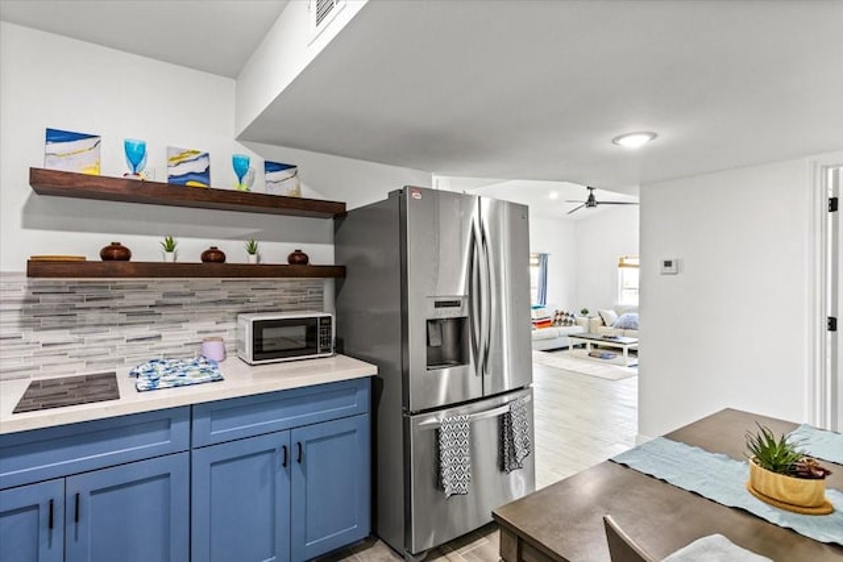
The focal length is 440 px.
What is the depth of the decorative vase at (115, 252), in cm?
196.6
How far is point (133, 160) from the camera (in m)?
2.018
